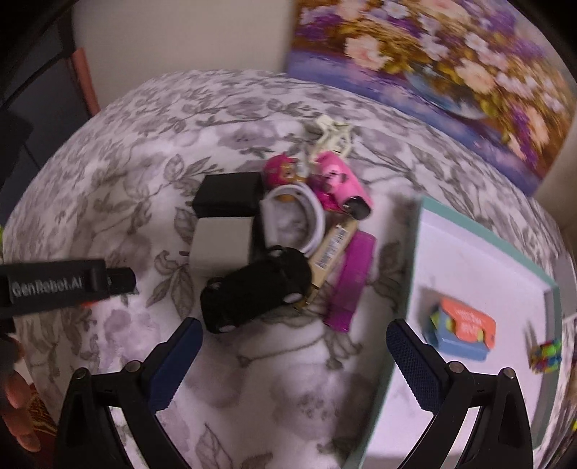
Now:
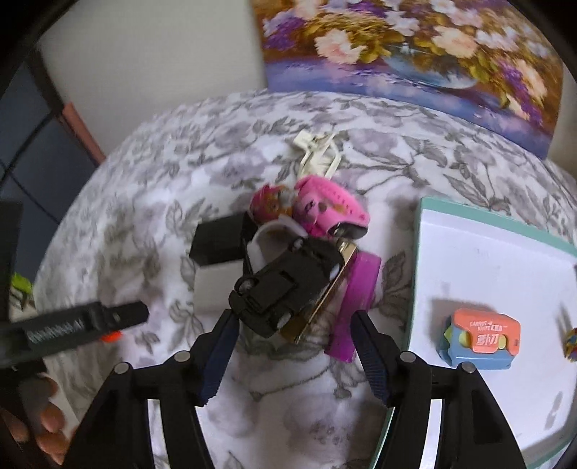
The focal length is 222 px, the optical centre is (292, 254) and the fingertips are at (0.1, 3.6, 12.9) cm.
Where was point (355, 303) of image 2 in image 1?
[352, 278]
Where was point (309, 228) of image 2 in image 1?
[323, 198]
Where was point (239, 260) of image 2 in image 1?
[247, 217]
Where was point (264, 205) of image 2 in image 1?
[280, 170]
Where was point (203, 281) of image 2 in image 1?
[205, 230]
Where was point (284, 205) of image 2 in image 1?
[299, 174]
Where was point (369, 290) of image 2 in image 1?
[365, 268]
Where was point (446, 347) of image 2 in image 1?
[432, 330]
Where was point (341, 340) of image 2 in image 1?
[339, 311]
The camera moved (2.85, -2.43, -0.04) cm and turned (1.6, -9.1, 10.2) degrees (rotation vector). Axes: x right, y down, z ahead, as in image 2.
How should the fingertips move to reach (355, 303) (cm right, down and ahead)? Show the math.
In image 1: (352, 278)
Lens distortion: small
Without the rotation = (352, 278) rotated by (-1.6, 9.1, -10.2) degrees = (396, 271)
Disparity in x = 396 − 355 = 41 px
Pixels from centre = 396 − 292 = 104 px
Depth = (focal length × move right − pixels from centre × move ahead) ÷ disparity = (222 × 2.85 − 104 × (-0.04)) ÷ 41 = (632.7 − (-4.16)) ÷ 41 = 636.86 ÷ 41 = 15.5 cm
Right of the camera ≈ 4.6 cm
Down from the camera ≈ 3.6 cm
From the fingertips = (right, down, depth) − fingertips = (4.6, 3.6, 15.5) − (0.1, 3.6, 12.9) = (4.5, 0.0, 2.6) cm
Between the fingers? no
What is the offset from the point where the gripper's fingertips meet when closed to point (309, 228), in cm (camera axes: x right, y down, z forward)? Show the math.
In image 1: (323, 198)
Lens distortion: small
Without the rotation = (323, 198) rotated by (-1.6, 9.1, -10.2) degrees = (349, 195)
Disparity in x = 349 − 309 = 40 px
Pixels from centre = 349 − 292 = 57 px
Depth = (focal length × move right − pixels from centre × move ahead) ÷ disparity = (222 × 2.85 − 57 × (-0.04)) ÷ 40 = (632.7 − (-2.28)) ÷ 40 = 634.98 ÷ 40 = 15.9 cm
Right of the camera = (x − centre x) × depth ÷ focal length = (309 − 292) × 15.9 ÷ 222 = 1.2 cm
Down from the camera = (y − centre y) × depth ÷ focal length = (228 − 254) × 15.9 ÷ 222 = -1.9 cm
From the fingertips = (right, down, depth) − fingertips = (1.2, -1.9, 15.9) − (0.1, 3.6, 12.9) = (1.1, -5.5, 3.0) cm
Between the fingers? no
